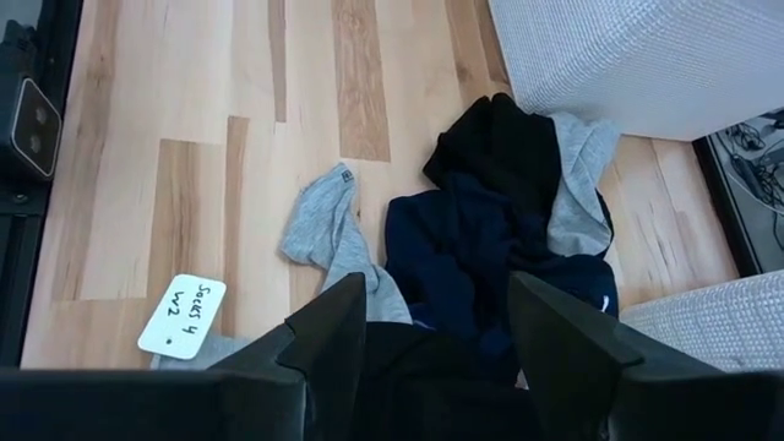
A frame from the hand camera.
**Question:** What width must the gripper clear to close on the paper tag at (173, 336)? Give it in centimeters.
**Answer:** 3.5 cm

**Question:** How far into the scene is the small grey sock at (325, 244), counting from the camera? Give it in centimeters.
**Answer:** Depth: 29.0 cm.

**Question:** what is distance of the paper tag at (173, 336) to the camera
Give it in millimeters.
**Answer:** Looks like 231 mm.

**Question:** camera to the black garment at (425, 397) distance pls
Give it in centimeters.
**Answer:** That's 23.2 cm.

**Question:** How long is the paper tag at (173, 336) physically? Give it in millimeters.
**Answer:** I make the paper tag at (173, 336) about 49 mm.

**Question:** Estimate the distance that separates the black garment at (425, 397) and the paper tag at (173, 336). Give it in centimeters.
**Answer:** It's about 15.2 cm.

